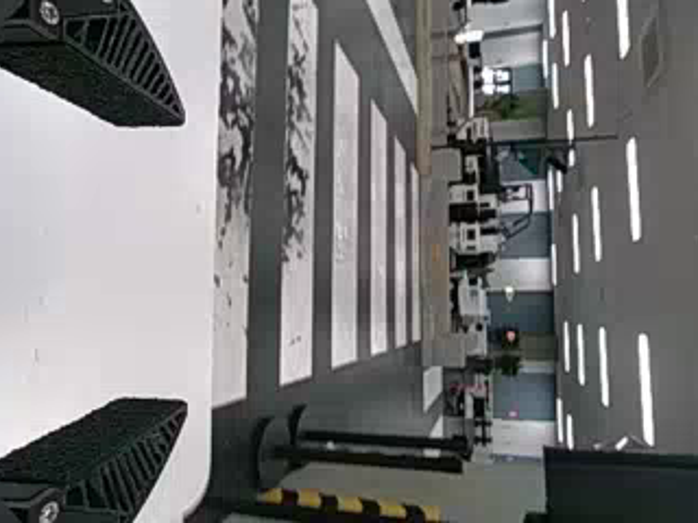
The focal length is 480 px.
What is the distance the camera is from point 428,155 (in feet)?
21.530

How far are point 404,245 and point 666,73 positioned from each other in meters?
3.129

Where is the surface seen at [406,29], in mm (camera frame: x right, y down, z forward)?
(723, -2899, 5853)

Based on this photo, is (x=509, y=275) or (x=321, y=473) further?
(x=509, y=275)

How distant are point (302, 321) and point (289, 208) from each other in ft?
2.072

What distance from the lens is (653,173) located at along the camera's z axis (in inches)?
200.25

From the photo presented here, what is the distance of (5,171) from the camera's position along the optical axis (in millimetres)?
321

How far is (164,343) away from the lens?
46.5 centimetres

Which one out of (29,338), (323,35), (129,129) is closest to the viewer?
(29,338)

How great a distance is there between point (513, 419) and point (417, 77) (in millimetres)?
9424

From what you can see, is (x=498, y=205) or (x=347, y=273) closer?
(x=347, y=273)

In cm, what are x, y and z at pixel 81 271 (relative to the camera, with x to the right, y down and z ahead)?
(-21.0, 0.8, 37.6)

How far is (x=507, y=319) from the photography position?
1235.6 cm

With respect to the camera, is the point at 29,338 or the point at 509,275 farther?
the point at 509,275

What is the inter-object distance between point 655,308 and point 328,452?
15.073 ft

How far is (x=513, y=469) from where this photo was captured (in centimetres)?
261.1

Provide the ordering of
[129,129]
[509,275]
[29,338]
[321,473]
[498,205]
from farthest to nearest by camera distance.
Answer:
1. [509,275]
2. [498,205]
3. [321,473]
4. [129,129]
5. [29,338]

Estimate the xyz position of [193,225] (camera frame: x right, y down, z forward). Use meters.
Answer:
(-0.167, -0.039, 0.514)

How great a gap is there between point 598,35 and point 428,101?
3.172 m

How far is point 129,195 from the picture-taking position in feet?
1.402

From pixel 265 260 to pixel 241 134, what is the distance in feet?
1.919

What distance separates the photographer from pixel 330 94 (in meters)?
3.146

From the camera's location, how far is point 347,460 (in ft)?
6.772
